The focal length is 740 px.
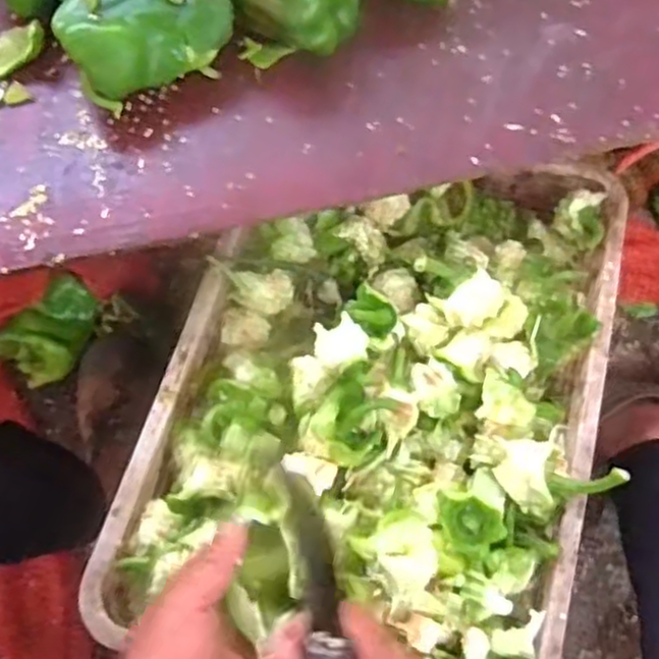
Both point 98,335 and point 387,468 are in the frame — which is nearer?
point 387,468

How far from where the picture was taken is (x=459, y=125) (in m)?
0.638

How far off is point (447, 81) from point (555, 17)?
13.6 cm

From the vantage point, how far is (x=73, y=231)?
23.05 inches

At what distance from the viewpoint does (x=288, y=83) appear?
2.125ft

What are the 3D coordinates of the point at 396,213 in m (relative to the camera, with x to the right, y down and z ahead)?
(0.065, -0.110, 0.697)

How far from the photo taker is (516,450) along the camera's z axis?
0.575 m

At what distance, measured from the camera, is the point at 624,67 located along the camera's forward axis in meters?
0.664

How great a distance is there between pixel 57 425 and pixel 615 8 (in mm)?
774

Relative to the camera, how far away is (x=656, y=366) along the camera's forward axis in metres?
0.924

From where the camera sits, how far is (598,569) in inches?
32.76

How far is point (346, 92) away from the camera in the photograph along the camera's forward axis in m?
0.646

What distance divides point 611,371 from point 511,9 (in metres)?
0.475

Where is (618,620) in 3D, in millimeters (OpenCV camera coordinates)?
(328, 329, 822)

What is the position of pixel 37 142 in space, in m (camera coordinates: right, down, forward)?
(-0.239, -0.154, 0.619)

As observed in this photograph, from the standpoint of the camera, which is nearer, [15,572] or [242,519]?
[242,519]

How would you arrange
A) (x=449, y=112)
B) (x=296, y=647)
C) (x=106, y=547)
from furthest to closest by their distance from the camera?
(x=449, y=112) > (x=106, y=547) > (x=296, y=647)

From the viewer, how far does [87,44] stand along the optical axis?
569 millimetres

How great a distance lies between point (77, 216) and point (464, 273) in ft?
1.044

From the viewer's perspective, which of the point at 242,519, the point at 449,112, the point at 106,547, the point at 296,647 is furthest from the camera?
the point at 449,112

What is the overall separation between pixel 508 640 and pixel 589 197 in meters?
0.411

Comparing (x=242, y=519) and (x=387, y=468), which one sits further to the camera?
(x=387, y=468)

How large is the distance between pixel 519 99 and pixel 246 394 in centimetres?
34.9
